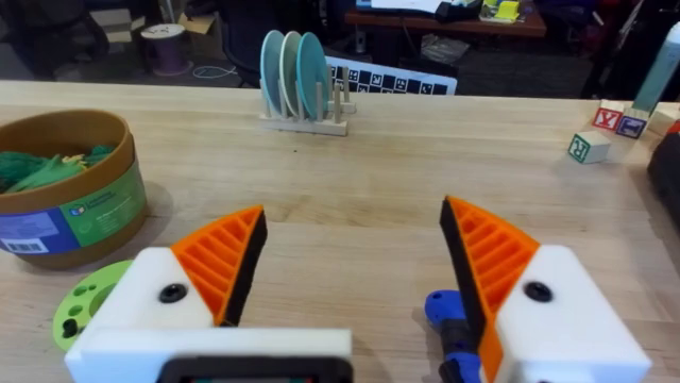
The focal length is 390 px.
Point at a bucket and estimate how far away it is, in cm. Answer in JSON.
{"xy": [64, 202], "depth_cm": 31.0}
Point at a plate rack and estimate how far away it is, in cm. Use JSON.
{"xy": [306, 126], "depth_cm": 54.0}
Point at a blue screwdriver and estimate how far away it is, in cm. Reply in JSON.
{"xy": [452, 318], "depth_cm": 28.5}
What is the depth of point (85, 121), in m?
0.397
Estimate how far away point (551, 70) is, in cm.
270.1
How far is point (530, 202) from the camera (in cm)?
43.4
